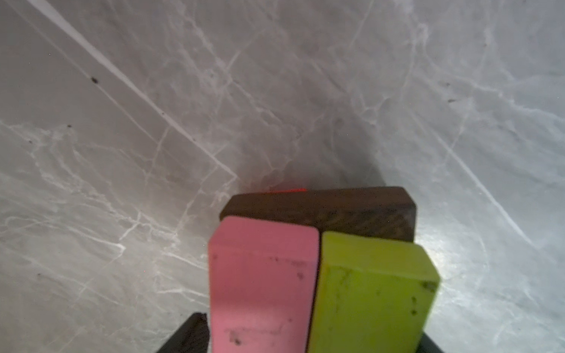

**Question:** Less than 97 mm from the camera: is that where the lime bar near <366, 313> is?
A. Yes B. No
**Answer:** A

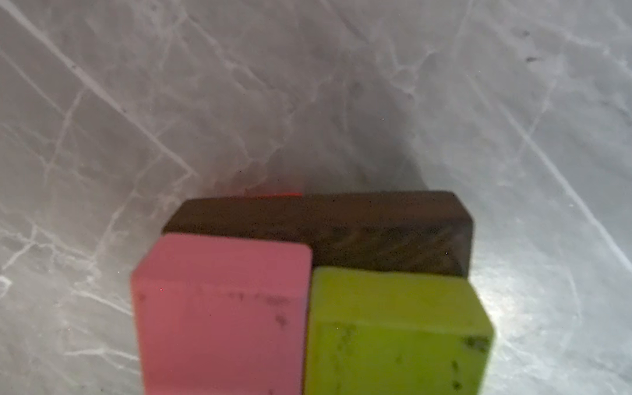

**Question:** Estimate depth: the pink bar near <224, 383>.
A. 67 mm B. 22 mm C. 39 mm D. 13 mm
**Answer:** A

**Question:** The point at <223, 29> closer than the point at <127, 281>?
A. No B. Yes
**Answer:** B

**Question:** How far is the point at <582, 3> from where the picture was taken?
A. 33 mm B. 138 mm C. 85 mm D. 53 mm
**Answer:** C

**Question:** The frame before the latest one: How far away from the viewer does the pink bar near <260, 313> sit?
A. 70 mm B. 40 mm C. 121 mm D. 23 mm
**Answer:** A

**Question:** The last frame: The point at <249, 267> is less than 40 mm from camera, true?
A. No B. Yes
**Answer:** A

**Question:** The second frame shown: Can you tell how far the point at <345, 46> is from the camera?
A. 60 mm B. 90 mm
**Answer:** B

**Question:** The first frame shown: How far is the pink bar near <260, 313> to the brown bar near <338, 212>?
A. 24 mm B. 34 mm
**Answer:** B

